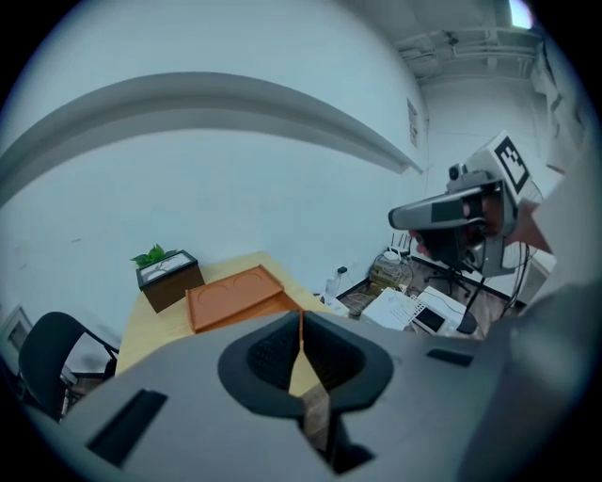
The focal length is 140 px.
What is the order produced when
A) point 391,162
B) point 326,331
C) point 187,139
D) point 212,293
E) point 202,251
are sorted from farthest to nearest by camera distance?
point 391,162 → point 202,251 → point 187,139 → point 212,293 → point 326,331

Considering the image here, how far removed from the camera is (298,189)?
2.519 feet

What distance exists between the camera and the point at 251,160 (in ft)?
1.90

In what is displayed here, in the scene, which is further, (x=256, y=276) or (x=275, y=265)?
(x=275, y=265)

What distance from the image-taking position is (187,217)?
0.50 meters

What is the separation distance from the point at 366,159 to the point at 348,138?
0.27m

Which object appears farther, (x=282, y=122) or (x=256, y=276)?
(x=282, y=122)

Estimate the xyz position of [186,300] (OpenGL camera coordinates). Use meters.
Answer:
(-0.294, -0.152, -0.288)

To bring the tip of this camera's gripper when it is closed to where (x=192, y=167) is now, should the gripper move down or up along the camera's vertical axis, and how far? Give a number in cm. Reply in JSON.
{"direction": "up", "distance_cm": 35.4}

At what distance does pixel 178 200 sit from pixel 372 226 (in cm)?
153.0

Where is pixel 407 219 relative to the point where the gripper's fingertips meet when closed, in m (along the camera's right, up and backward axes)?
(0.108, 0.077, -0.024)

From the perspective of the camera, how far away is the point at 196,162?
45.5 centimetres

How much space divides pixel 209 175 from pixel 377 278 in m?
1.74

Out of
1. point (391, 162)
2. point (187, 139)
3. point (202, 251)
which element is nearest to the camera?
point (187, 139)

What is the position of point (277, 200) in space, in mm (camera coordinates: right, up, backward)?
(-129, 214, -715)

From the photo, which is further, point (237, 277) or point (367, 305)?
point (367, 305)

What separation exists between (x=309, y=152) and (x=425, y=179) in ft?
7.16

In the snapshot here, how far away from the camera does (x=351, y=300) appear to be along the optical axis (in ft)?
4.70

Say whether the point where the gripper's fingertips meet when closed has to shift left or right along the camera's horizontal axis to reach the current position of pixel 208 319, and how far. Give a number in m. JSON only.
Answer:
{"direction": "left", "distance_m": 0.226}

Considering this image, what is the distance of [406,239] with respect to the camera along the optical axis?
1690 millimetres

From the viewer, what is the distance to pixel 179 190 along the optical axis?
451 millimetres

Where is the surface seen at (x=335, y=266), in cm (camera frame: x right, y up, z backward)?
(28.5, -21.9, -118.0)

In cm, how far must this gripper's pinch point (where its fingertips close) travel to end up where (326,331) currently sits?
3.1

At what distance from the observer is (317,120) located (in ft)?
2.25

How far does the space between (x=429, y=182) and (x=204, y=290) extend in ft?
9.27

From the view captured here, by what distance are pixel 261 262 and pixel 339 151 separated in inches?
33.62

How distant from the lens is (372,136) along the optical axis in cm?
86.9
